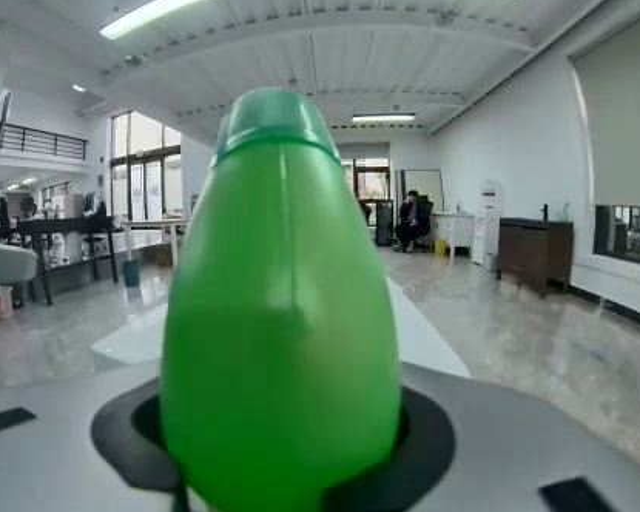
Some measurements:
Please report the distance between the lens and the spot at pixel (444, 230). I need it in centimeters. About 458.7 cm
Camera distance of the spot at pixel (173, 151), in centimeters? About 501.5 cm
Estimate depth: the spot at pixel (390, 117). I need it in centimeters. About 396.9 cm
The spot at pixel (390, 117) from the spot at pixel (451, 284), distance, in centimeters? About 311.9 cm
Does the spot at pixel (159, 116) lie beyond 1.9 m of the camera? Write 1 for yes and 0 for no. 1
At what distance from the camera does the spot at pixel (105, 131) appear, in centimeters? About 493.7 cm
